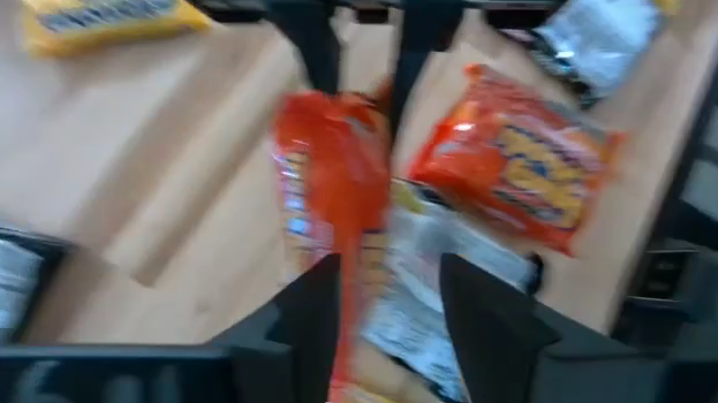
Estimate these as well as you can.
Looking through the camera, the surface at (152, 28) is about 12.1 inches away.
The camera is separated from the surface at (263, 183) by 11.8 inches.
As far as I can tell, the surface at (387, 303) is 9.9 inches from the camera.
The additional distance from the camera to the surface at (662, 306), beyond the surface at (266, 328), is 8.2 inches.
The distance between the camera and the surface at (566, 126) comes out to 11.5 inches.
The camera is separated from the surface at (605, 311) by 11.7 inches.
